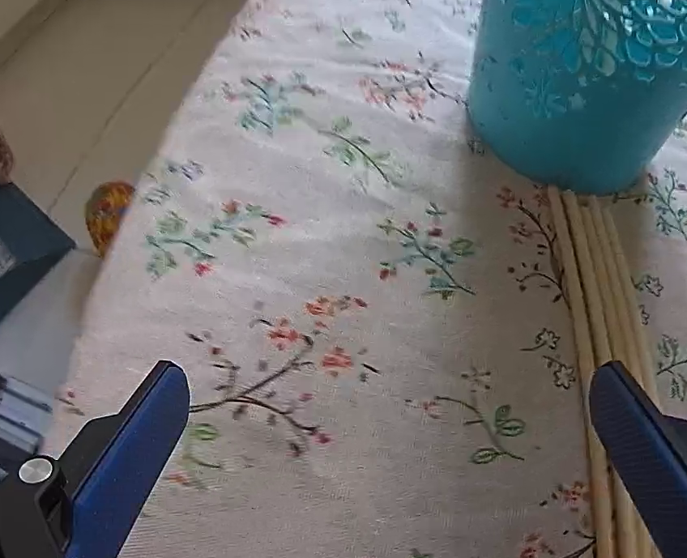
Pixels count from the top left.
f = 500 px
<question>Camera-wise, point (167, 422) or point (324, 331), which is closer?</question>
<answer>point (167, 422)</answer>
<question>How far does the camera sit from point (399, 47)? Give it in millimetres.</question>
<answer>about 261 millimeters</answer>
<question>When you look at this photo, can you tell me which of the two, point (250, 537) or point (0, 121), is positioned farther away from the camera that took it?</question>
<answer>point (0, 121)</answer>
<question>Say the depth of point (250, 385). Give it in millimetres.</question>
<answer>about 160 millimeters</answer>
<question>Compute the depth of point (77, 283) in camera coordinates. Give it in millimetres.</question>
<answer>about 675 millimeters</answer>
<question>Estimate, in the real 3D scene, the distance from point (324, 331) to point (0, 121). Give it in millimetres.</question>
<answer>about 1076 millimeters</answer>
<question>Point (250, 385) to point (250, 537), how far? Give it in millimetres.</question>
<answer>about 50 millimeters</answer>
